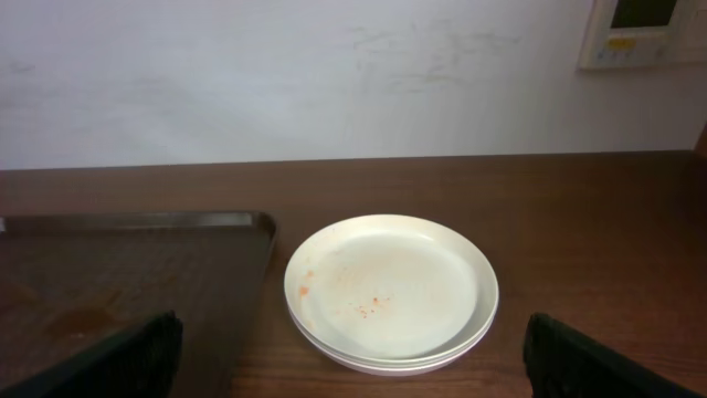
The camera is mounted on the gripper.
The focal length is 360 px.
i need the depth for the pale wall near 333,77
567 mm
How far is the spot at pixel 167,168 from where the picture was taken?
631 mm
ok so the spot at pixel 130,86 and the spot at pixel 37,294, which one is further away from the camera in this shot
the spot at pixel 130,86
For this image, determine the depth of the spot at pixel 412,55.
549 mm
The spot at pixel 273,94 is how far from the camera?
582 mm
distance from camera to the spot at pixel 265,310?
329 mm
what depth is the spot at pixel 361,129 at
609 mm
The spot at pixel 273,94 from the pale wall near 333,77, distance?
101 mm
